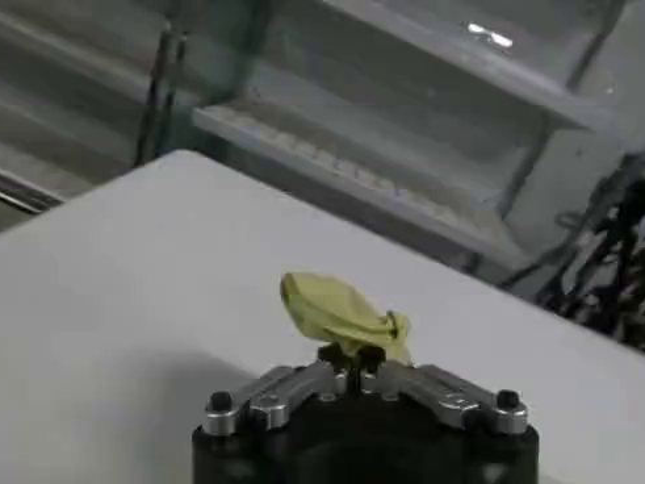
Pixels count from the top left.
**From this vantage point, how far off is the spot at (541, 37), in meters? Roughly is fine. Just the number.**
1.26

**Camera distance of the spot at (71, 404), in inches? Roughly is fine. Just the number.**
9

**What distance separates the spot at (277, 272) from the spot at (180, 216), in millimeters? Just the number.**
118

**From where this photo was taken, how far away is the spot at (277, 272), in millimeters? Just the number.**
432

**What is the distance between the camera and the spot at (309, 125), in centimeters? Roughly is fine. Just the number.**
134

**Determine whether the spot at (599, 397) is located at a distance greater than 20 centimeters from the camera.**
yes

